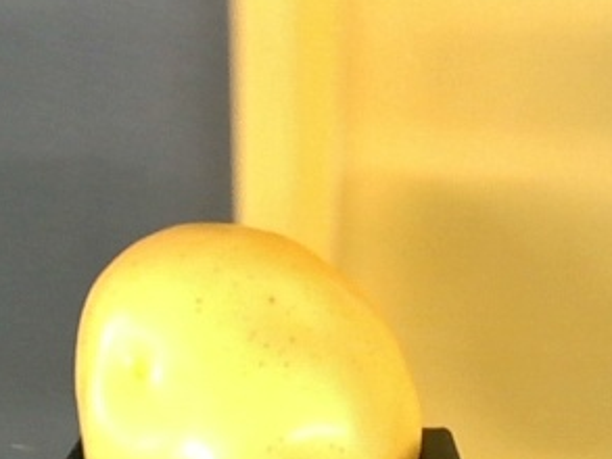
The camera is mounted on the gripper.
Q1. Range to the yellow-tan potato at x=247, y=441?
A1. 13 cm

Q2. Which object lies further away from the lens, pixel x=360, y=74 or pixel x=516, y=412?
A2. pixel x=516, y=412

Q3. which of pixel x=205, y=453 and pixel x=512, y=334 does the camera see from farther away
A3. pixel x=512, y=334

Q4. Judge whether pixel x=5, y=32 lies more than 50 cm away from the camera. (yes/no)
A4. no

